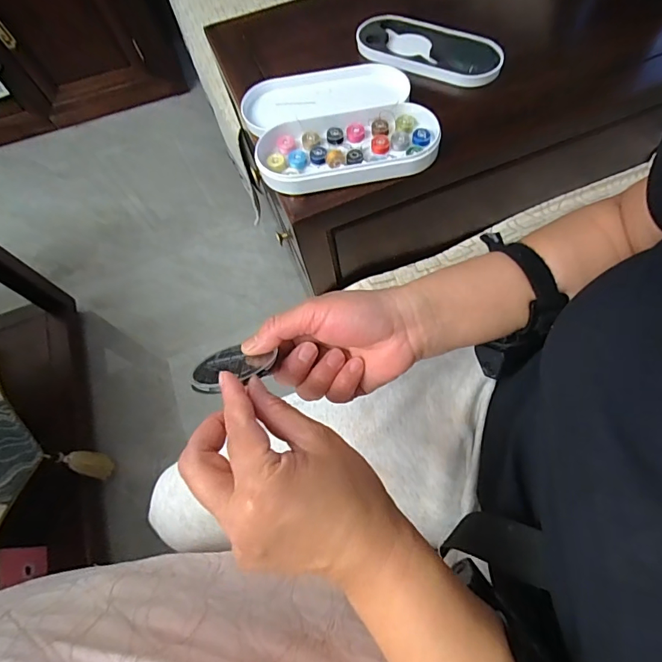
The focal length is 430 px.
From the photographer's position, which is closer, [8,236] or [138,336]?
[138,336]

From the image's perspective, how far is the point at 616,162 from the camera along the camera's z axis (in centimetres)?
56.5

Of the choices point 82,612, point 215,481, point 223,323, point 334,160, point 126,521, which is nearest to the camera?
point 215,481

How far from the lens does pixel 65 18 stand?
1.099 m

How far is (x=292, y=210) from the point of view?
1.446 feet

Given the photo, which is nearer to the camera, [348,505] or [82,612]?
[348,505]

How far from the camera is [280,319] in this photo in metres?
0.298

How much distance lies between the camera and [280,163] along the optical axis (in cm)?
44.6

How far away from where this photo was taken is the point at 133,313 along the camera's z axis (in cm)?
110.5

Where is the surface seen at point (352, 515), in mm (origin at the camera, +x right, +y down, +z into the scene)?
(12, 93, 226)

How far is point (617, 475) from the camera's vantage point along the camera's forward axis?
0.639 feet

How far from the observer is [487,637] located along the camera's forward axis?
220mm

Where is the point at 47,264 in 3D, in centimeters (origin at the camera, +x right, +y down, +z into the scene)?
(-71.3, -17.4, 114.3)

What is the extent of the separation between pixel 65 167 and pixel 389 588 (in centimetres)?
155.2

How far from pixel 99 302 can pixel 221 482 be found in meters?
1.034

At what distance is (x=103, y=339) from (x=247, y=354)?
900 mm

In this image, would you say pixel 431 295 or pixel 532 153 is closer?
pixel 431 295

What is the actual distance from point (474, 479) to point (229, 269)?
862 millimetres

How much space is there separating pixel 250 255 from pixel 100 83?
727mm

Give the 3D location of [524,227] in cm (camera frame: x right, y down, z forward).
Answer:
(27.2, -14.5, 56.9)

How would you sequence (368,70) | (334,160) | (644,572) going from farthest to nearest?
(368,70), (334,160), (644,572)

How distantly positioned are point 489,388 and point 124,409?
0.881 meters

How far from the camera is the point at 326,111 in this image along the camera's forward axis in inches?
19.82
